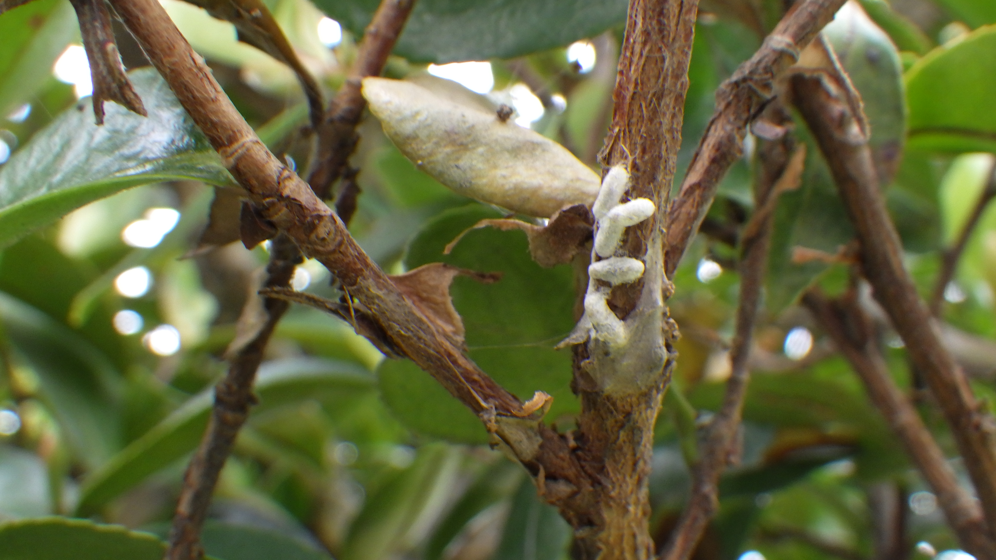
Which is at less depth: the dead leaf fragment near column 547, row 236 or the thin twig near column 228, row 412? The dead leaf fragment
In this picture, how far from the camera is the green leaf near column 818, row 186? No need to be exact. 154 millimeters
Give the 3D distance separating the green leaf near column 818, row 186 and the dead leaf fragment near column 547, row 236. No need to be exact. 67 millimeters
point column 847, row 313 vs point column 657, row 103, which is further away Point column 847, row 313
